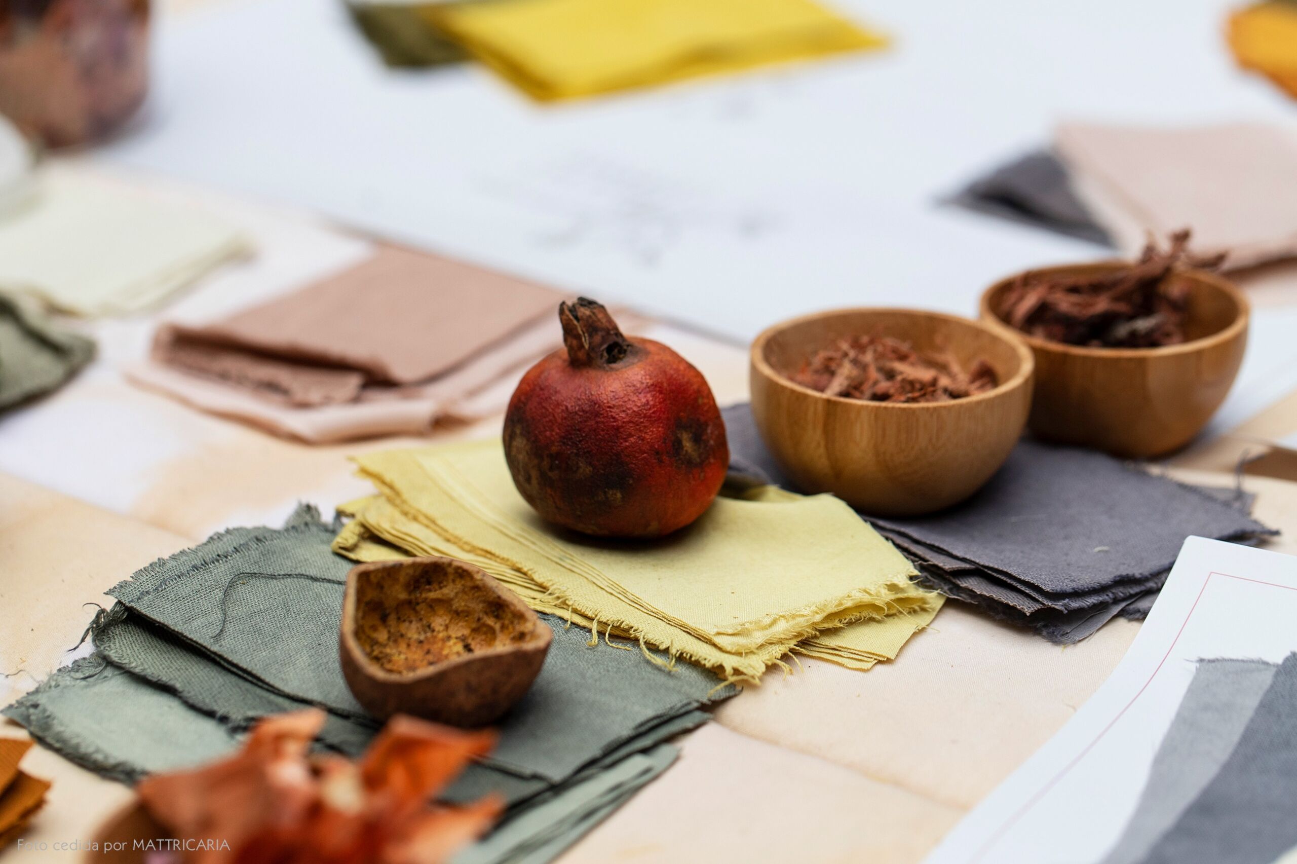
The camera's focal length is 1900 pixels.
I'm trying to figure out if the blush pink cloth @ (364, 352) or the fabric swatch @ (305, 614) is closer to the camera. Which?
The fabric swatch
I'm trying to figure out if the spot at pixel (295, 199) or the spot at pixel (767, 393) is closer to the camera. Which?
The spot at pixel (767, 393)
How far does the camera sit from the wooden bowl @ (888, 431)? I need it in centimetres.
Roughly 63.3cm
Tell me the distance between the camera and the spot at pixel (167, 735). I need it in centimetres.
Roughly 56.2cm
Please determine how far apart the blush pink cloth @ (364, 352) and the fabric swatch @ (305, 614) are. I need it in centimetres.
Roughly 21.2cm
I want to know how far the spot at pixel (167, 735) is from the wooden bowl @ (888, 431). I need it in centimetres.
Roughly 25.0cm
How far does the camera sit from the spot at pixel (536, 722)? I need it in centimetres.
Roughly 56.0cm
